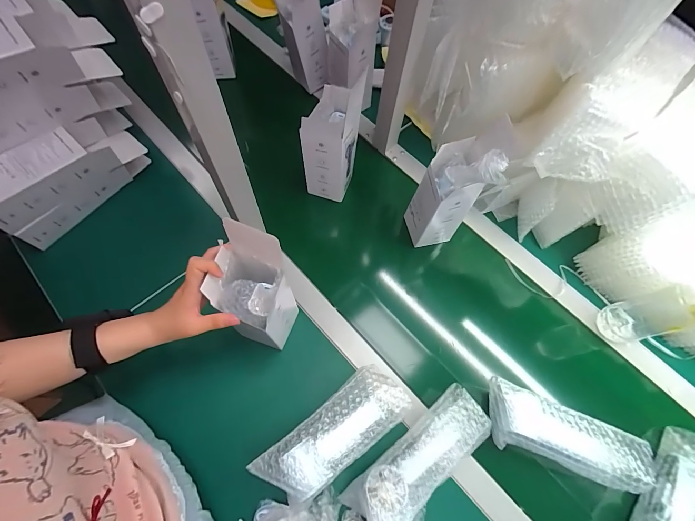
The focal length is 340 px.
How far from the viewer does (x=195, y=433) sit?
496 mm

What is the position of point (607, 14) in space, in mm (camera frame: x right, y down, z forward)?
(300, -284, 388)

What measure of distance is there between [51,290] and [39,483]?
0.50 m

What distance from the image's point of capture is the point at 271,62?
815 mm

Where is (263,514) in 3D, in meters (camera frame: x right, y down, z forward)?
(-0.110, 0.333, 0.438)

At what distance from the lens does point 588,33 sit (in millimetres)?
414

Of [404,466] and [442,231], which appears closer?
[404,466]

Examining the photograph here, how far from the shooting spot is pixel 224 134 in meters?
0.43

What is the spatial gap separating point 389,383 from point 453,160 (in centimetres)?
33.7

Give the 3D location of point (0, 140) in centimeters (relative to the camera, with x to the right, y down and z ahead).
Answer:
(-48.7, -16.8, 47.1)

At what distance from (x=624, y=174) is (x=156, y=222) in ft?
2.59

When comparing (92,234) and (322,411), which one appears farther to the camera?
(92,234)

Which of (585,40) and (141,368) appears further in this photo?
(141,368)

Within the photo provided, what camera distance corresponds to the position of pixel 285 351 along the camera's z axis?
539mm

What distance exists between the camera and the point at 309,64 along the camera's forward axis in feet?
2.31

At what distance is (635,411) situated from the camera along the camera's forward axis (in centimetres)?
66.4

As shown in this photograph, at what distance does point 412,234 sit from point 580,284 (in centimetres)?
32.2

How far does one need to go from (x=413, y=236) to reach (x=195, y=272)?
378mm

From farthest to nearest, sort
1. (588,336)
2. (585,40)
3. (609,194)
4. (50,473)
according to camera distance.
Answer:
1. (588,336)
2. (609,194)
3. (585,40)
4. (50,473)

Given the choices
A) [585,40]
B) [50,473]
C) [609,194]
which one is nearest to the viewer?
[50,473]

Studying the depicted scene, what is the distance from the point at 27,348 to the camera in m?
0.35

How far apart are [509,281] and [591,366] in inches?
9.67

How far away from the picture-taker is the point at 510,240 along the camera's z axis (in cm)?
62.5
